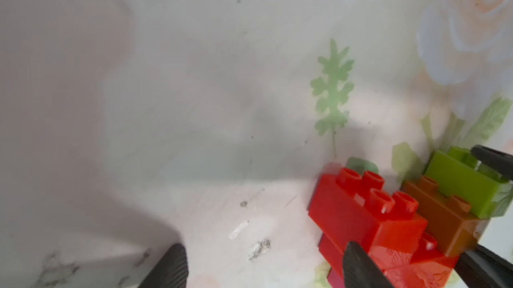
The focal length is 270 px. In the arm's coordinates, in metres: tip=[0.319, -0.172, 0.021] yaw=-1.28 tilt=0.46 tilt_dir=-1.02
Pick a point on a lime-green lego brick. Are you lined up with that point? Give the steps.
Lime-green lego brick: at (466, 178)
Where the gripper would land: (250, 227)
Error right in the picture ≈ 0.116 m
Error up in the picture ≈ -0.002 m
Picture right, in the arm's axes = (cos(yaw), sin(yaw)) = (cos(-1.28), sin(-1.28)) = (0.287, -0.958)
Picture up, in the arm's axes = (-sin(yaw), cos(yaw)) = (0.958, 0.287)
Move = error right × picture right + error up × picture up = 0.116 × (0.287, -0.958) + (-0.002) × (0.958, 0.287) = (0.031, -0.112) m
Target = tip + move = (0.319, -0.172) + (0.031, -0.112) = (0.350, -0.284) m
Length of the move = √(0.031² + (-0.112)²) = 0.116 m
Lined up (within 0.02 m)? 0.116 ≥ 0.02, so no
